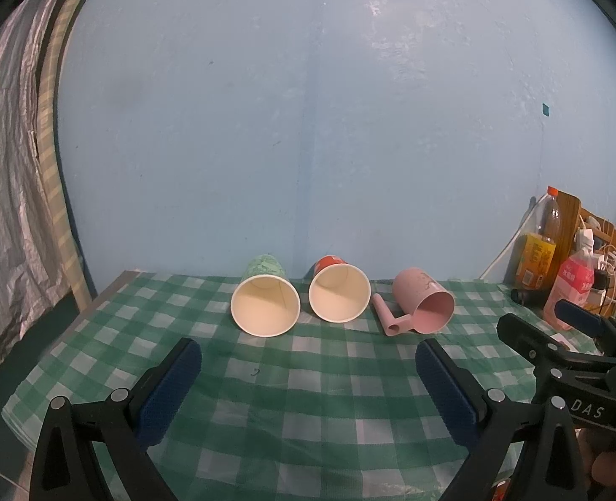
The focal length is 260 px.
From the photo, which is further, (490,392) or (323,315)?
(323,315)

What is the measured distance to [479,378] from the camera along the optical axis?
25.2 cm

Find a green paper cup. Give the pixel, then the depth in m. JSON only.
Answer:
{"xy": [265, 302], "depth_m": 0.372}

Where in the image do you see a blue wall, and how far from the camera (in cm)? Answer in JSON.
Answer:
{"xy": [308, 127], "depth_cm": 38.6}

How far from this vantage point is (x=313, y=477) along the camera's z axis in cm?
15.1

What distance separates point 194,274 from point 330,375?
32.9 centimetres

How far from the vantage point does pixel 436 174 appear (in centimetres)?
42.4

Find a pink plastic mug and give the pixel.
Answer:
[429,302]

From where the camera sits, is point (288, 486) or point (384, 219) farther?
point (384, 219)

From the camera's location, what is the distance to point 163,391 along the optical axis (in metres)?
0.07

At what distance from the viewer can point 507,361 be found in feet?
0.90

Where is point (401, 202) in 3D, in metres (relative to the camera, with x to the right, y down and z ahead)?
(0.167, -0.088, 0.441)

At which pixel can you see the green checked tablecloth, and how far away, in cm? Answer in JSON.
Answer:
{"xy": [308, 384], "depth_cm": 25.2}

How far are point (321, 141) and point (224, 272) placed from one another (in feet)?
0.95

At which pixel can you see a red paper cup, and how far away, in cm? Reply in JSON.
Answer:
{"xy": [338, 291], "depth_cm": 41.3}

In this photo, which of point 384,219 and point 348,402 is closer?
point 348,402

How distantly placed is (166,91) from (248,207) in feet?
0.87

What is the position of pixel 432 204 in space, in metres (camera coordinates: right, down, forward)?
(0.234, -0.088, 0.445)

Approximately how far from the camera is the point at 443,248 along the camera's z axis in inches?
18.90

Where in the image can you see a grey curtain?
(9, 190)

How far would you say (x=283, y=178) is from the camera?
41.5 cm

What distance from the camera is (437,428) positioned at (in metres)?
0.19

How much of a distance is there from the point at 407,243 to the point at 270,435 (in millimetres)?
404
